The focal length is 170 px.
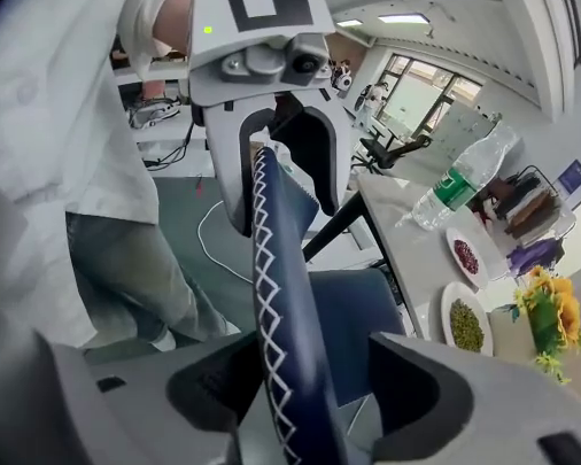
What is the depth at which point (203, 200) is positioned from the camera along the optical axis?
1157 mm

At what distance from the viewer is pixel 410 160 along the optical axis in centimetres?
273.1

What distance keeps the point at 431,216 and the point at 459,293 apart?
142 millimetres

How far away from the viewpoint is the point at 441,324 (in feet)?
0.515

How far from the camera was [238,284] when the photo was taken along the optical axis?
0.882 metres

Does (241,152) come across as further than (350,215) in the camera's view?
No

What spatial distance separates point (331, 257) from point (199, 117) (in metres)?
1.045

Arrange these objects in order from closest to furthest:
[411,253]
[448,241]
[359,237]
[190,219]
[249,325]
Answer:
1. [411,253]
2. [448,241]
3. [249,325]
4. [190,219]
5. [359,237]

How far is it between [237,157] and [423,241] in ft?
1.013

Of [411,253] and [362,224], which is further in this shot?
[362,224]

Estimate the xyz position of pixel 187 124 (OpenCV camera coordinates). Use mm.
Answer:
(-789, -819, 1142)

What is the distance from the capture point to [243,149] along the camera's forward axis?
10.6cm

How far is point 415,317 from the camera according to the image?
16.1 cm

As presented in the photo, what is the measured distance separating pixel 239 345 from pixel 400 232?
0.905ft

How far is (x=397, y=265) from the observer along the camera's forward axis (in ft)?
0.666

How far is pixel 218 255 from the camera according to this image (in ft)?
3.115

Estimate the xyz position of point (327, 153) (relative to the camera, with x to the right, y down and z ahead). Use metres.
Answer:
(0.027, -0.059, 0.122)

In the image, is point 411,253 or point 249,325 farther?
point 249,325

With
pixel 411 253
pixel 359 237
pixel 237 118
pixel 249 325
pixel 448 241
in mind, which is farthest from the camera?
pixel 359 237

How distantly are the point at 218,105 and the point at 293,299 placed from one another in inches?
4.83

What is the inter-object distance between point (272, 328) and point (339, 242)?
1167 mm

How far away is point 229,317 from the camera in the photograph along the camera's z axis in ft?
2.546

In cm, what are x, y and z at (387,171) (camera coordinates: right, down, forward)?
(183.3, -121.3, 296.1)
